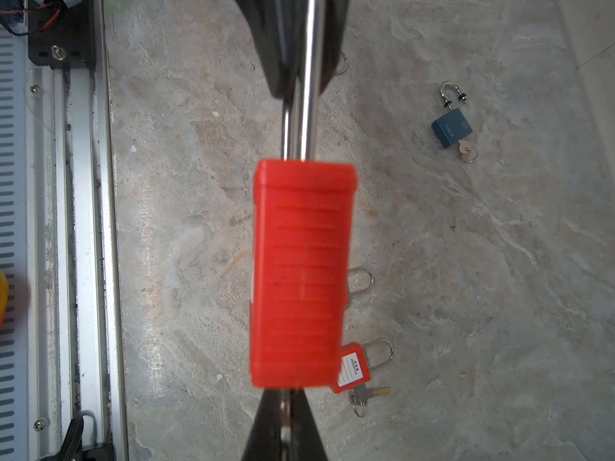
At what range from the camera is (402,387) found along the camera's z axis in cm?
32.5

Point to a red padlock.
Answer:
[302, 271]

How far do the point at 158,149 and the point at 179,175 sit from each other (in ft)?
0.13

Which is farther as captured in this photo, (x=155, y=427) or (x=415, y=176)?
(x=415, y=176)

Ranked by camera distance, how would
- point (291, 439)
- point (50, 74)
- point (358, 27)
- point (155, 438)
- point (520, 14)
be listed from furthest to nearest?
point (520, 14) → point (358, 27) → point (50, 74) → point (155, 438) → point (291, 439)

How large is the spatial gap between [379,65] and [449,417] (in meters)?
0.45

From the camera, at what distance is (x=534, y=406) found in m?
0.36

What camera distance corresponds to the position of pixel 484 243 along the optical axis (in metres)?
0.39

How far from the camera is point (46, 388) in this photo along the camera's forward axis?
0.758 ft

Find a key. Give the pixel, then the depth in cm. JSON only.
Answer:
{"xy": [465, 147], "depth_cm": 41.4}

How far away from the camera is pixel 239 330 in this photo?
11.54 inches

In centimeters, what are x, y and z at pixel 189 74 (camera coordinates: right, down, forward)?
(-16.0, -19.3, 34.1)

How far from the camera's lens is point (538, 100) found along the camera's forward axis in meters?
0.46

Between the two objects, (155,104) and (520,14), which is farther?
(520,14)

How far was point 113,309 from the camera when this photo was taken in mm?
264

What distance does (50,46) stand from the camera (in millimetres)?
294

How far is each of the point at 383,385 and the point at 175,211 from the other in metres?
0.32

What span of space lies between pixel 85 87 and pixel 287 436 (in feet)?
1.39

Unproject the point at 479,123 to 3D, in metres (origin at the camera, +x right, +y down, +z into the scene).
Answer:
(0.250, -0.147, 0.431)
